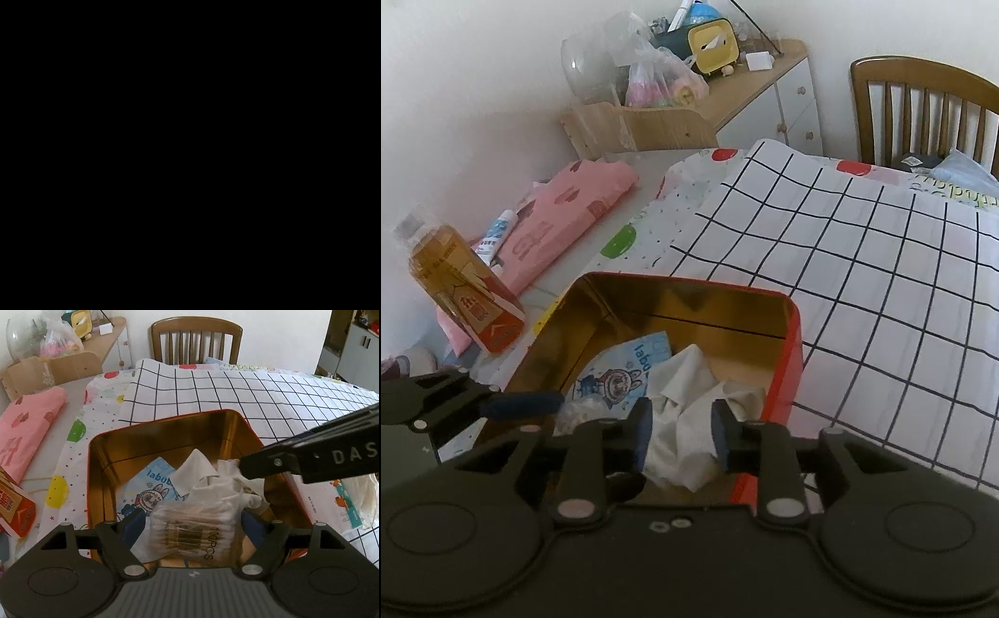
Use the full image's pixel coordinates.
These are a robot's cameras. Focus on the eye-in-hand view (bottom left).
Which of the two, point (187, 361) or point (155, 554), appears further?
point (187, 361)

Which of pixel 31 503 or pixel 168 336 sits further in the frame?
pixel 168 336

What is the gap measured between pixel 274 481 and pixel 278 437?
0.14 metres

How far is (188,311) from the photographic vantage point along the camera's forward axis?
31.95 inches

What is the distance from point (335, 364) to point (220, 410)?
291.1 centimetres

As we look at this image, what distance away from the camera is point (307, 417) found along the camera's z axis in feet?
1.09

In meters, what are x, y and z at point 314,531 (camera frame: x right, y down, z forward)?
(0.060, 0.033, 0.078)

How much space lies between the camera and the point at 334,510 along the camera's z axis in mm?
190

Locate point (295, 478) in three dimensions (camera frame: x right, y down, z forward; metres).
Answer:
(0.130, 0.018, 0.222)

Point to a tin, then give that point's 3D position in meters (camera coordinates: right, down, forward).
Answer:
(99, 472), at (-0.101, 0.010, 0.210)

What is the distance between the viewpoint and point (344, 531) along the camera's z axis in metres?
0.17

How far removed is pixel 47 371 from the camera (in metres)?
0.37

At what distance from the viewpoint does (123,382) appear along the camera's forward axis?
39.9 cm

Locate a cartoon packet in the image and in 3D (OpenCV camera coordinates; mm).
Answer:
(145,491), at (-49, 30, 218)

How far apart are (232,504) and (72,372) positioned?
0.51m

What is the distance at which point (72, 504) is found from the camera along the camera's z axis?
0.716 feet

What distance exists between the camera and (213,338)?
86.7cm

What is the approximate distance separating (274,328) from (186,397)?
3.335 feet

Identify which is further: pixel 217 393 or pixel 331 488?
pixel 217 393
